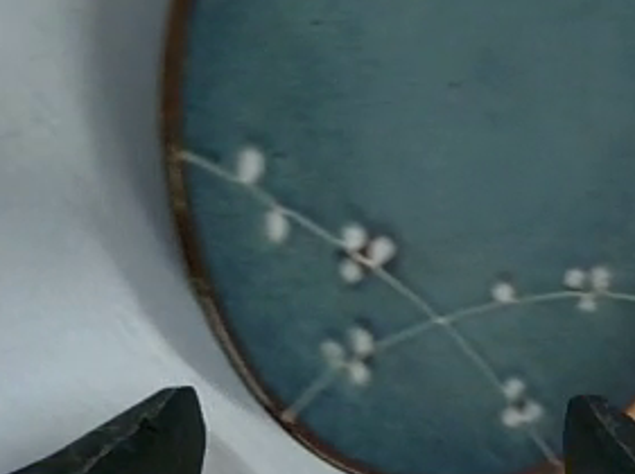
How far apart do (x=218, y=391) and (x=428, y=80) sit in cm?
9.9

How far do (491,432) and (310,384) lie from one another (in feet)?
0.225

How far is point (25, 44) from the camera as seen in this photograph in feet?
0.639

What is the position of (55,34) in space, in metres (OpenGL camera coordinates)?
(-0.055, 0.042, -0.197)

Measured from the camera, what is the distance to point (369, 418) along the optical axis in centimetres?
23.0

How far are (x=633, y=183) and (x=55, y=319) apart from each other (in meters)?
0.181

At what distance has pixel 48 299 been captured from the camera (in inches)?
8.07

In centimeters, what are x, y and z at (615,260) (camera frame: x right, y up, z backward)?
(9.7, -0.8, -28.0)

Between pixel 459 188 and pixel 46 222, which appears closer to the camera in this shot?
pixel 46 222

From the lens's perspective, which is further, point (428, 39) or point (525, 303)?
point (525, 303)

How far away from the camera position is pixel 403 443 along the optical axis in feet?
0.773

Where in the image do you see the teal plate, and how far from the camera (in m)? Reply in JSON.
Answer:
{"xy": [473, 102], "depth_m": 0.248}

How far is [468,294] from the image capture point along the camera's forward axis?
0.255m

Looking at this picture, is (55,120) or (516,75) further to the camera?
(516,75)

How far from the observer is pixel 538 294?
0.269 metres

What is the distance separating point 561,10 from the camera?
257mm

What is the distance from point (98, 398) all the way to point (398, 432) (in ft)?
0.256

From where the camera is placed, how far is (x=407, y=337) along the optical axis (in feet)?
0.797
